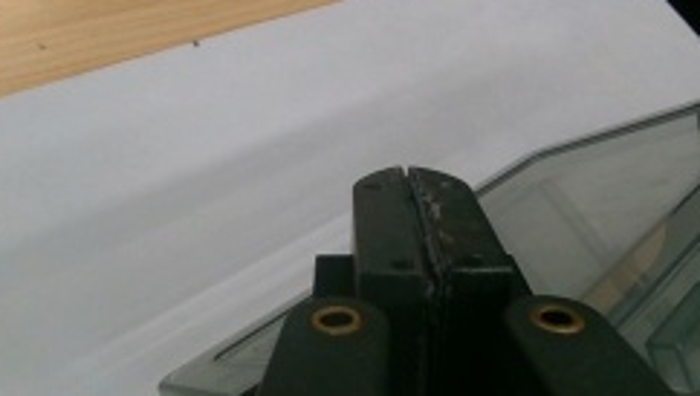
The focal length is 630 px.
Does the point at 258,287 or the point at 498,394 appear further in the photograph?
the point at 258,287

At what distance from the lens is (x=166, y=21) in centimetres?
32.7

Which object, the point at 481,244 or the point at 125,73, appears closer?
the point at 481,244

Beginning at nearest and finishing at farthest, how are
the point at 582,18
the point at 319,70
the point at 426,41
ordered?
the point at 319,70
the point at 426,41
the point at 582,18

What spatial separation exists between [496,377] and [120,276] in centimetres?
18.5

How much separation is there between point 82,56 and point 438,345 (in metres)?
0.270

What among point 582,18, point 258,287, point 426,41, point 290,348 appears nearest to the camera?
point 290,348

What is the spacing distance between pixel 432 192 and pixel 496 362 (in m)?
0.038

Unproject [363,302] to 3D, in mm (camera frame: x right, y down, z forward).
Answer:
(2, 13, 78)

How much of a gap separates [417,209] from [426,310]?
2.7 centimetres

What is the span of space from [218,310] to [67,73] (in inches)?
5.46

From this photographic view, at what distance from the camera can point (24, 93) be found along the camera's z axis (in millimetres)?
252

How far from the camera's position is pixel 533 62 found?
401 millimetres

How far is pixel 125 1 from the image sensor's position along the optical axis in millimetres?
323

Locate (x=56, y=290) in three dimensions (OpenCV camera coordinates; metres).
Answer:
(-0.104, 0.033, 0.220)

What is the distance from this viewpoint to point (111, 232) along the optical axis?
0.781ft

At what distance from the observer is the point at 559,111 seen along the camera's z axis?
0.386 m

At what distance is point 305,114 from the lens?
305mm

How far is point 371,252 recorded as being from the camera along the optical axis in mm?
88

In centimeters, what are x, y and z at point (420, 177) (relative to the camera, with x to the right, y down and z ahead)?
(1.3, -0.4, 11.9)

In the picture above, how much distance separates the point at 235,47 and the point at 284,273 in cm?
12.0

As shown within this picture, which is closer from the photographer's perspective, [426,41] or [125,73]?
[125,73]

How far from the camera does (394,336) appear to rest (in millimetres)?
81
